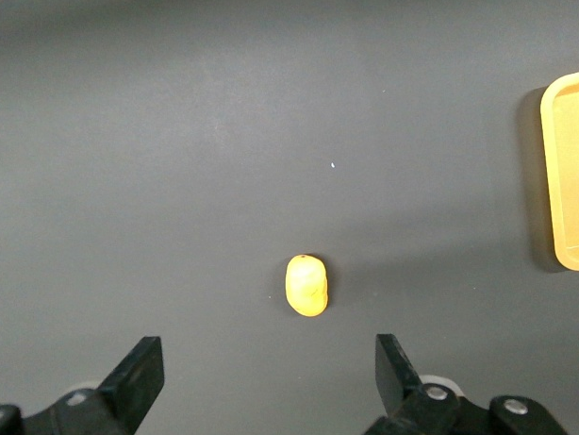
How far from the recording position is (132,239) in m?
0.561

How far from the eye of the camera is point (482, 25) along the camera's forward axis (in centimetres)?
47.2

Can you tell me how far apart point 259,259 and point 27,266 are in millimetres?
373

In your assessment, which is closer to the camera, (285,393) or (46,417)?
(46,417)

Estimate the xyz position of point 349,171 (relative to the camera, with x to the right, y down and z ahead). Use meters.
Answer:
(0.085, -0.066, 0.521)

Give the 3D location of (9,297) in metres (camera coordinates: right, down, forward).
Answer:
(-0.456, 0.131, 0.594)

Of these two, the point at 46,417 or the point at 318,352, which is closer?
the point at 46,417

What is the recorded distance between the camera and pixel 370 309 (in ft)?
1.839

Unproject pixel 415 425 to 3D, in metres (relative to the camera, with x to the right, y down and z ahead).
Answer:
(0.031, 0.051, 0.088)

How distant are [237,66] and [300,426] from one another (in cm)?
57.5

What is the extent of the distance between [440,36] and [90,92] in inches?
19.19

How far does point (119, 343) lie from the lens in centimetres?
59.8

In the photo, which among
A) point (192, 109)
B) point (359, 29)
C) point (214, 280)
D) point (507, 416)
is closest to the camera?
point (507, 416)

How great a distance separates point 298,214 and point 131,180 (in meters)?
0.252

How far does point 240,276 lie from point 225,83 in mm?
281

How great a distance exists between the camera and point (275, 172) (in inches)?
20.76

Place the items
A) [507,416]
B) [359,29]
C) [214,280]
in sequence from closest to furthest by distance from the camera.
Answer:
1. [507,416]
2. [359,29]
3. [214,280]

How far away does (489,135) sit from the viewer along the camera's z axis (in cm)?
49.9

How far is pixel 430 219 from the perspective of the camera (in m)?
0.527

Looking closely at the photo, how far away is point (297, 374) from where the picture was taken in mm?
590

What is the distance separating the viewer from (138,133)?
0.528 metres

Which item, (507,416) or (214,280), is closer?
(507,416)

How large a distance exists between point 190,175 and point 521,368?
58.9 cm
